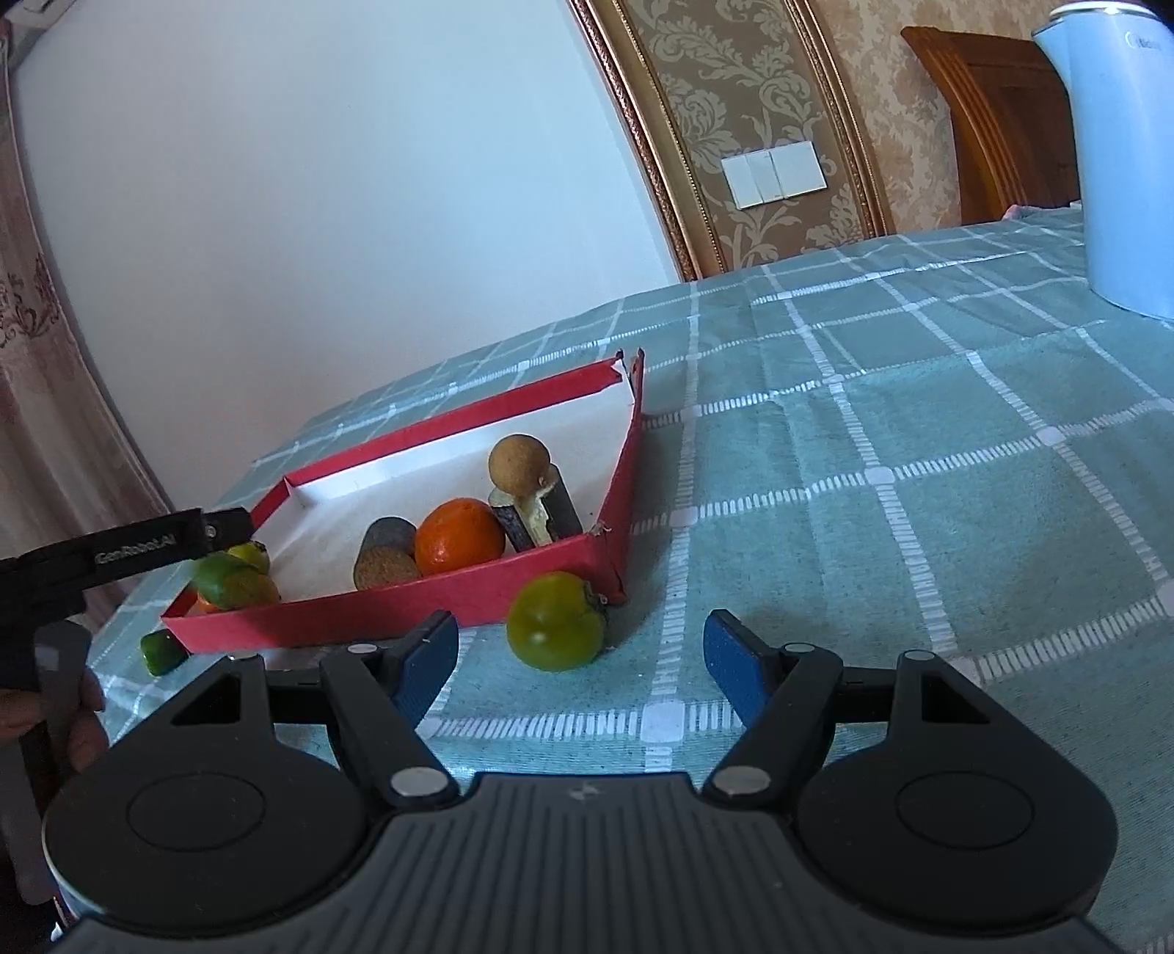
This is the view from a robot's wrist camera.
Toward the red box at pixel (585, 412), does the green tomato at pixel (556, 624) need to move up or down in the image? Answer in JSON.
Answer: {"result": "up"}
Toward the red box at pixel (585, 412): does the green tomato at pixel (556, 624) go closer to the camera or farther from the camera? Answer in JSON.
Answer: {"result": "farther"}
At a 20 millimetres opening, is the green tomato at pixel (556, 624) too wide for the gripper fingers? Answer in JSON.
Answer: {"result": true}
